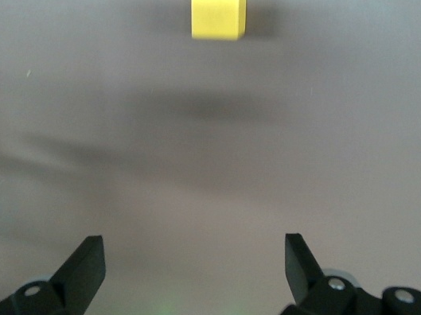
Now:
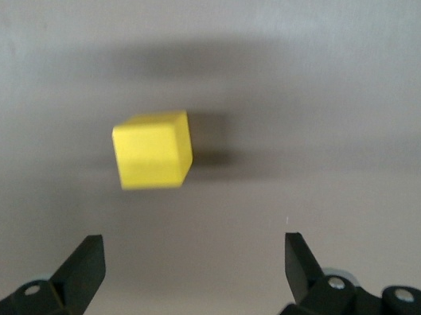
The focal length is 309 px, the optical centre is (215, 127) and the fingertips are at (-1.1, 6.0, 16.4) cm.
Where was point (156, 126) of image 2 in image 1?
out of view
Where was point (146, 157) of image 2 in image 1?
[214, 13]
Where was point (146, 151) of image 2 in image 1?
[215, 8]
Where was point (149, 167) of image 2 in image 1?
[215, 21]
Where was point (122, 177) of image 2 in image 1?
[193, 27]
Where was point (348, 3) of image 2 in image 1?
out of view
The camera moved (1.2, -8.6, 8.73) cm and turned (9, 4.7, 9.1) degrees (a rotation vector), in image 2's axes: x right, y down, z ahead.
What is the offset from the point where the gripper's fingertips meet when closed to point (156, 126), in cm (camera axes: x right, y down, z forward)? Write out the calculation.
Match in image 1: out of view, so can't triangulate
Depth ≈ 23.2 cm
Right of the camera = (x − centre x) × depth ÷ focal length = (156 − 215) × 23.2 ÷ 309 = -4.4 cm
Down from the camera = (y − centre y) × depth ÷ focal length = (126 − 127) × 23.2 ÷ 309 = -0.1 cm
Offset = (right, down, depth) − fingertips = (-4.4, -0.1, 23.2) − (-1.1, 6.0, 16.4) = (-3.3, -6.1, 6.8) cm
If I closed now, would that point be between the fingertips? no
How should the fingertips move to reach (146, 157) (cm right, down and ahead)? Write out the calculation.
Match in image 1: (214, 13)
Lens distortion: small
With the camera's turn undone = (214, 13) rotated by (-9, -4.7, -9.1) degrees = (176, 68)
Parallax in y = 68 − 157 = -89 px
Pixels from centre = 68 − 127 = -59 px
Depth = (focal length × move down − pixels from centre × move ahead) ÷ parallax = (309 × (-8.6) − (-59) × 8.73) ÷ (-89) = (-2657.4 − (-515.07)) ÷ (-89) = -2142.33 ÷ (-89) = 24.1 cm
Right of the camera = (x − centre x) × depth ÷ focal length = (146 − 215) × 24.1 ÷ 309 = -5.4 cm
Down from the camera = (y − centre y) × depth ÷ focal length = (157 − 127) × 24.1 ÷ 309 = 2.3 cm
Offset = (right, down, depth) − fingertips = (-5.4, 2.3, 24.1) − (-1.1, 6.0, 16.4) = (-4.3, -3.7, 7.7) cm
If I closed now, would that point be between the fingertips? no
